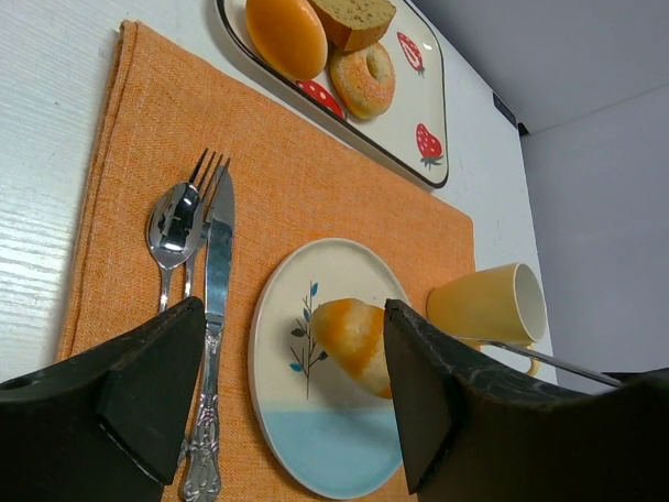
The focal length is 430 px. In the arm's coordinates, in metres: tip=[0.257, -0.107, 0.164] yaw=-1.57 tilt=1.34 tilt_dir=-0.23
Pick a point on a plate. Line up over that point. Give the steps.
Plate: pixel (328, 430)
Going straight down, the gripper lands at: (120, 351)
Offset right in the image ≈ 0.164 m
Offset up in the image ≈ -0.042 m
Image right, in the arm's axes = (cos(yaw), sin(yaw)) = (cos(-1.57), sin(-1.57)) = (0.001, -1.000)
Image up, in the arm's axes = (-sin(yaw), cos(yaw)) = (1.000, 0.001)
Move = offset right × image right + offset up × image up = 0.164 × (0.001, -1.000) + (-0.042) × (1.000, 0.001) = (-0.042, -0.164) m
Goal = tip + move = (0.257, -0.107) + (-0.042, -0.164) = (0.215, -0.271) m
Distance to move = √((-0.042)² + (-0.164)²) = 0.169 m
Already lined up (within 0.02 m)? 0.169 ≥ 0.02, so no
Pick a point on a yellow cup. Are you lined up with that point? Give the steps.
Yellow cup: pixel (494, 304)
Going straight down, the gripper lands at: (120, 351)
Offset right in the image ≈ 0.314 m
Offset up in the image ≈ 0.072 m
Image right, in the arm's axes = (cos(yaw), sin(yaw)) = (cos(-1.57), sin(-1.57)) = (0.001, -1.000)
Image up, in the arm's axes = (-sin(yaw), cos(yaw)) = (1.000, 0.001)
Move = offset right × image right + offset up × image up = 0.314 × (0.001, -1.000) + 0.072 × (1.000, 0.001) = (0.072, -0.314) m
Goal = tip + move = (0.257, -0.107) + (0.072, -0.314) = (0.329, -0.421) m
Distance to move = √(0.072² + (-0.314)²) = 0.322 m
Lined up (within 0.02 m)? 0.322 ≥ 0.02, so no
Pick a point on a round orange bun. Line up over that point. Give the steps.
Round orange bun: pixel (286, 30)
Going straight down, the gripper lands at: (120, 351)
Offset right in the image ≈ 0.074 m
Offset up in the image ≈ 0.267 m
Image right, in the arm's axes = (cos(yaw), sin(yaw)) = (cos(-1.57), sin(-1.57)) = (0.001, -1.000)
Image up, in the arm's axes = (-sin(yaw), cos(yaw)) = (1.000, 0.001)
Move = offset right × image right + offset up × image up = 0.074 × (0.001, -1.000) + 0.267 × (1.000, 0.001) = (0.267, -0.074) m
Goal = tip + move = (0.257, -0.107) + (0.267, -0.074) = (0.524, -0.181) m
Distance to move = √(0.267² + (-0.074)²) = 0.277 m
Already lined up (within 0.02 m)? 0.277 ≥ 0.02, so no
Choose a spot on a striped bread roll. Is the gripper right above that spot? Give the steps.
Striped bread roll: pixel (347, 326)
Going straight down, the gripper lands at: (120, 351)
Offset right in the image ≈ 0.127 m
Offset up in the image ≈ 0.026 m
Image right, in the arm's axes = (cos(yaw), sin(yaw)) = (cos(-1.57), sin(-1.57)) = (0.001, -1.000)
Image up, in the arm's axes = (-sin(yaw), cos(yaw)) = (1.000, 0.001)
Move = offset right × image right + offset up × image up = 0.127 × (0.001, -1.000) + 0.026 × (1.000, 0.001) = (0.026, -0.127) m
Goal = tip + move = (0.257, -0.107) + (0.026, -0.127) = (0.283, -0.234) m
Distance to move = √(0.026² + (-0.127)²) = 0.130 m
Lined up (within 0.02 m)? 0.130 ≥ 0.02, so no
